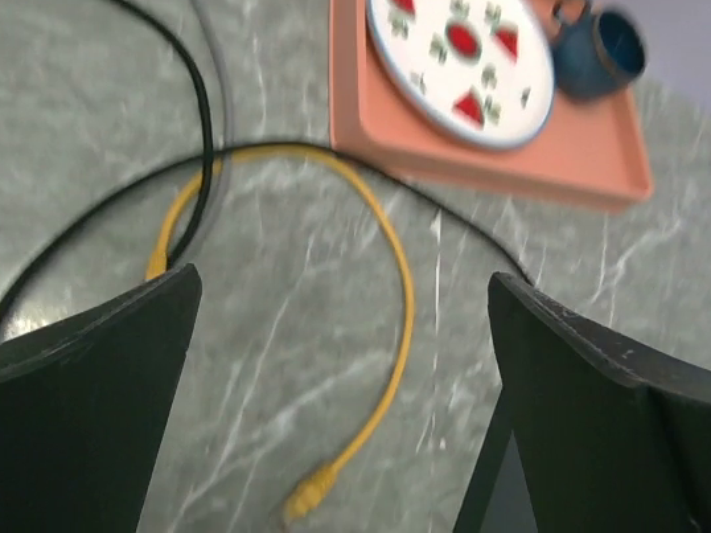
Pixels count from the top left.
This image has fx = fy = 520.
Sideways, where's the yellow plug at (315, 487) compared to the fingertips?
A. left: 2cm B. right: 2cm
A. left: 2cm
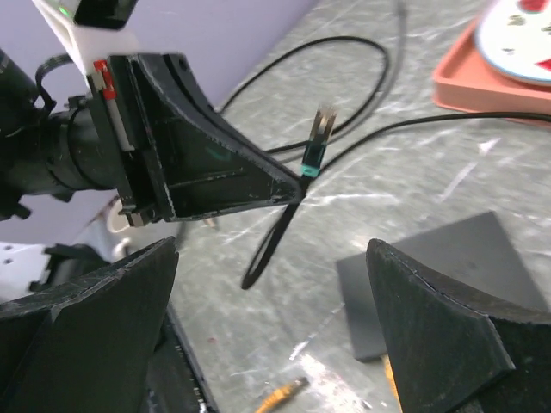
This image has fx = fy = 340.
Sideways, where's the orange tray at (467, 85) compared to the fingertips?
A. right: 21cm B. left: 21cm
A. right: 21cm
